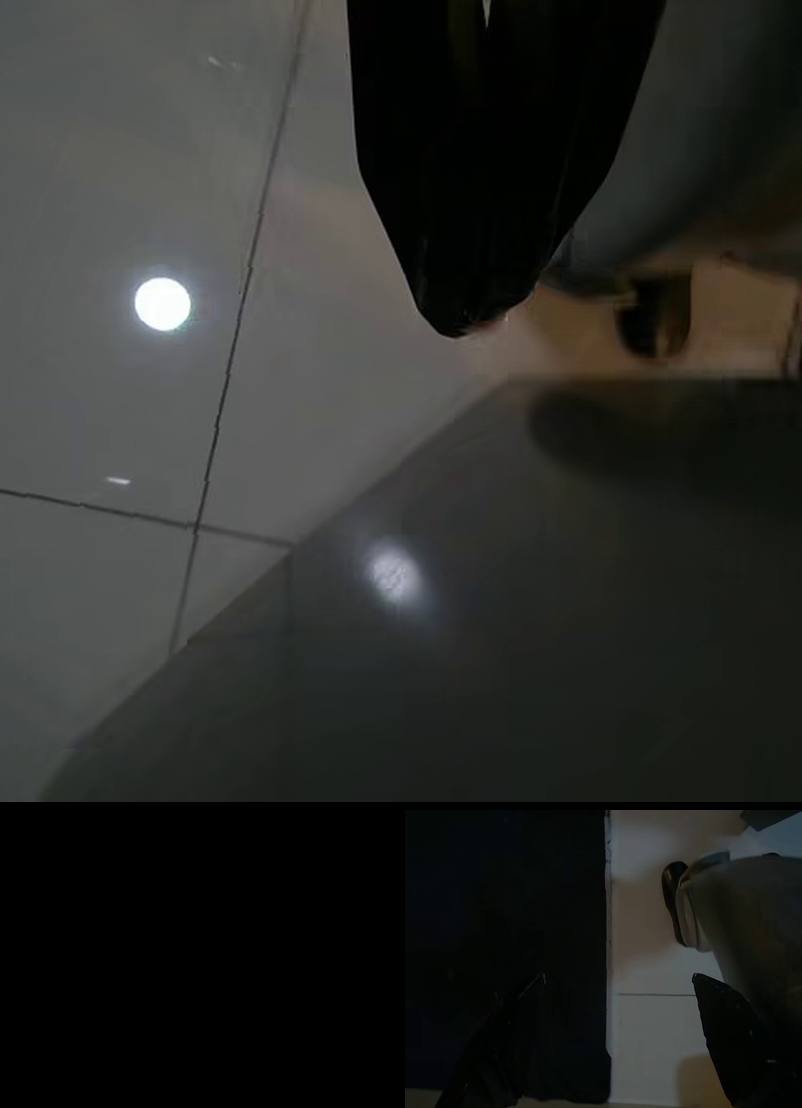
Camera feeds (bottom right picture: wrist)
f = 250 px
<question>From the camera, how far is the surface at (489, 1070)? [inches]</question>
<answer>Its depth is about 2.7 in.</answer>
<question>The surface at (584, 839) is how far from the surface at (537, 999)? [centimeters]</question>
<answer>Just about 52.8 cm.</answer>
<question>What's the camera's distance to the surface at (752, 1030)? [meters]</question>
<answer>About 0.073 m from the camera.</answer>
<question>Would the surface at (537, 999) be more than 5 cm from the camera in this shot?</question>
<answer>Yep.</answer>
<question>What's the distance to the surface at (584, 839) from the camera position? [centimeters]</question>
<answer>Close to 55.2 cm.</answer>
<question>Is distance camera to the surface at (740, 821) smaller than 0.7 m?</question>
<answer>Yep.</answer>
